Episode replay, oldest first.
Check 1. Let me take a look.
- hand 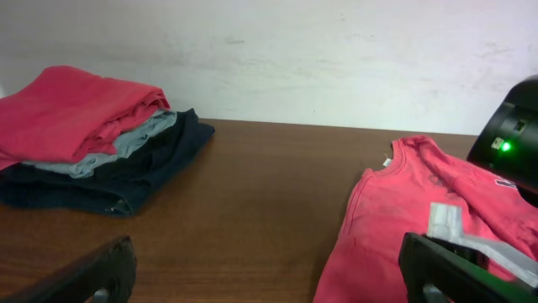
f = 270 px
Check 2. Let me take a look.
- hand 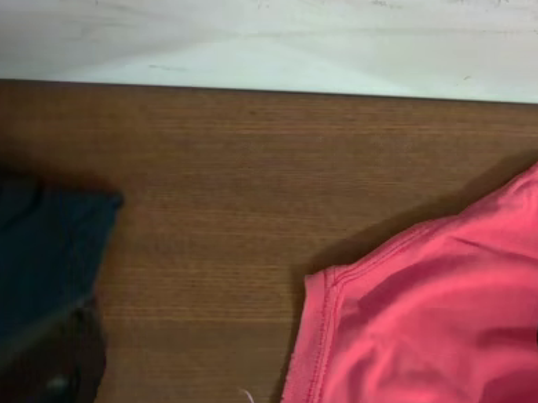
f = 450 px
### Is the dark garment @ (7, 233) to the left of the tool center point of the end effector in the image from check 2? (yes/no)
yes

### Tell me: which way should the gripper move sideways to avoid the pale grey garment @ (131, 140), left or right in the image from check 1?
right

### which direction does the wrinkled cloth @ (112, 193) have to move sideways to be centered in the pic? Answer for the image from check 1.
right

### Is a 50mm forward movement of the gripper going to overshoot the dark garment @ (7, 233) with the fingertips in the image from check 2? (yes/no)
no

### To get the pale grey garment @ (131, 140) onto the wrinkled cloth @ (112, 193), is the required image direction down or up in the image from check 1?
down

